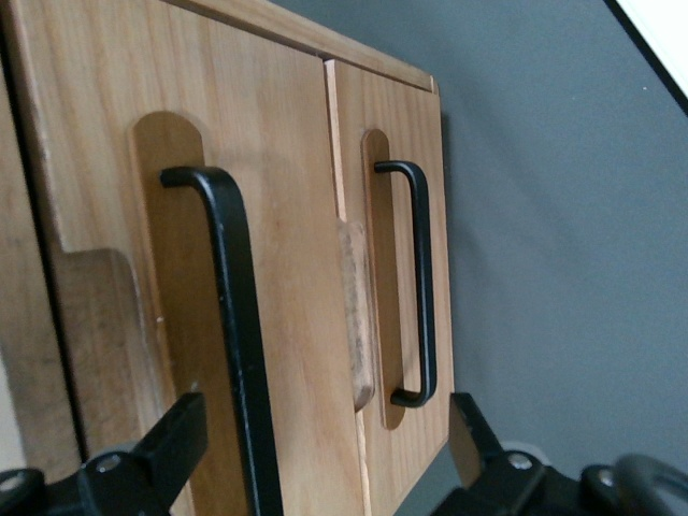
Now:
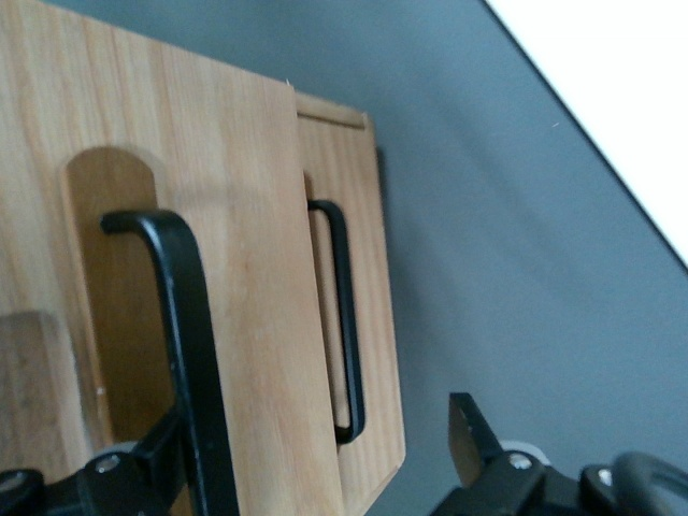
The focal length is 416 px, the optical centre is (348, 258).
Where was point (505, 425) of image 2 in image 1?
[568, 401]
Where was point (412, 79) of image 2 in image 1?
[483, 39]
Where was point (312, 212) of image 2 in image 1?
[386, 173]
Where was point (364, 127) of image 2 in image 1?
[432, 91]
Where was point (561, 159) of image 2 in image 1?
[650, 124]
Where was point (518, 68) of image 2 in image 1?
[606, 24]
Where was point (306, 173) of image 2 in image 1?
[381, 134]
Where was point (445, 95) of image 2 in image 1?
[520, 56]
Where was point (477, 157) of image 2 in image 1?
[553, 122]
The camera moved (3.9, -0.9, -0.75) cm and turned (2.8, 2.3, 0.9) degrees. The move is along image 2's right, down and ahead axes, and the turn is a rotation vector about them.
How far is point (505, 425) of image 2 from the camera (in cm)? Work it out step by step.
Match in image 1: (568, 401)
Lens distortion: small
Without the rotation = (568, 401) rotated by (-2.8, -2.3, -0.9) degrees = (553, 418)
Disparity in x = 553 − 505 = 48 px
Pixels from centre = 553 − 348 = 205 px
Depth = (focal length × move right − pixels from centre × move ahead) ÷ disparity = (416 × 3.9 − 205 × (-0.75)) ÷ 48 = (1622.4 − (-153.75)) ÷ 48 = 1776.15 ÷ 48 = 37.0 cm
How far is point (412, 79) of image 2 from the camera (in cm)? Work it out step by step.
Match in image 1: (483, 39)
Lens distortion: small
Without the rotation = (483, 39) rotated by (-2.8, -2.3, -0.9) degrees = (459, 65)
Disparity in x = 459 − 412 = 47 px
Pixels from centre = 459 − 348 = 111 px
Depth = (focal length × move right − pixels from centre × move ahead) ÷ disparity = (416 × 3.9 − 111 × (-0.75)) ÷ 47 = (1622.4 − (-83.25)) ÷ 47 = 1705.65 ÷ 47 = 36.3 cm
